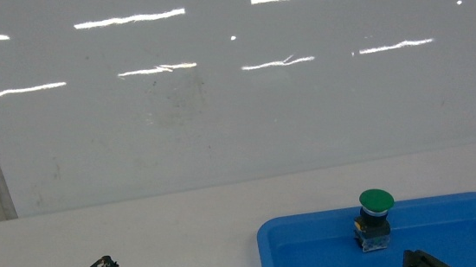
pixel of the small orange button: not visible
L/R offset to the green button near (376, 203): right: 155 millimetres
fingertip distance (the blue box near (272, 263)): 310 millimetres
